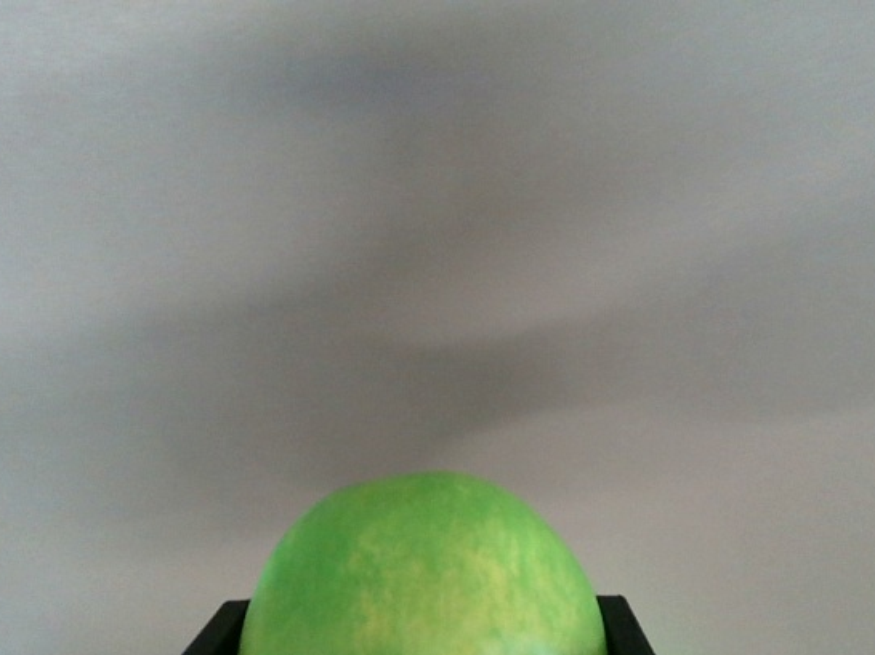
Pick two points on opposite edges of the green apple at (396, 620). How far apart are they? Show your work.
Actual span ≈ 7.2 cm
Edge pixels: (245, 620), (600, 620)
Span in pixels = 600 - 245 = 355 px
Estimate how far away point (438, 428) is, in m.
0.283
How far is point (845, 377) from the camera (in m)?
0.248
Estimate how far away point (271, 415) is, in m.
0.286
